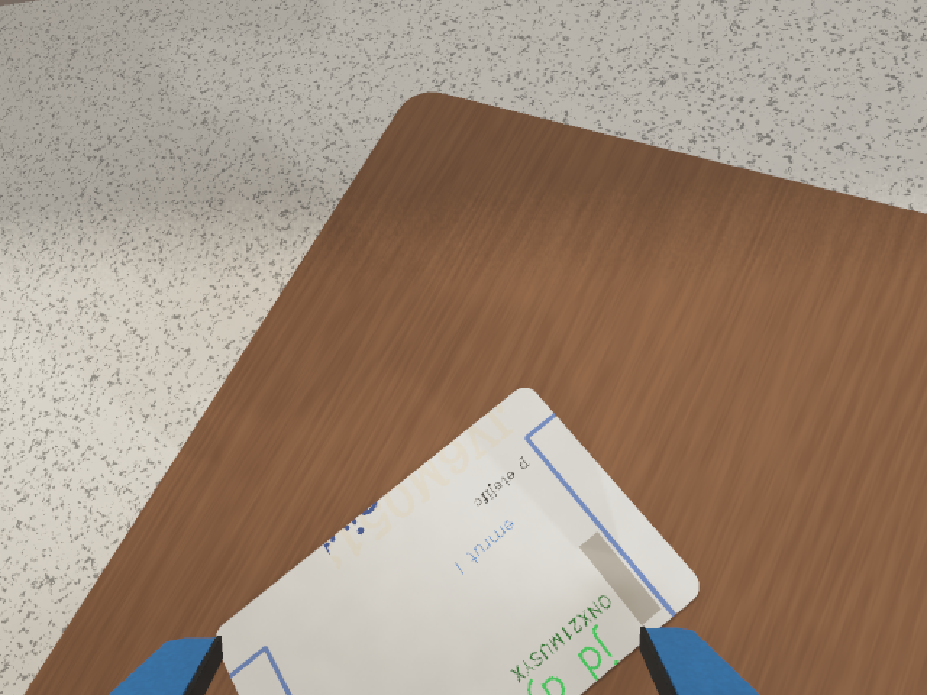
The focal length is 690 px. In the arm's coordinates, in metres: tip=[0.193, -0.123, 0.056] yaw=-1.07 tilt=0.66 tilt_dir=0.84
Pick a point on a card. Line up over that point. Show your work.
Card: at (470, 578)
Where the gripper would land if it went straight down: (467, 644)
Offset right in the image ~ 0.001 m
Offset up in the image ~ 0.013 m
Image right, in the arm's axes = (cos(yaw), sin(yaw)) = (cos(-1.07), sin(-1.07)) = (0.480, -0.877)
Image up, in the arm's axes = (-sin(yaw), cos(yaw)) = (0.877, 0.480)
Move = offset right * image right + offset up * image up = 0.001 * (0.480, -0.877) + 0.013 * (0.877, 0.480) = (0.012, 0.005) m
Goal = tip + move = (0.193, -0.123) + (0.012, 0.005) = (0.205, -0.118) m
Distance to move = sqrt(0.012**2 + 0.005**2) = 0.013 m
Already lined up (within 0.02 m)? 0.013 < 0.02, so yes
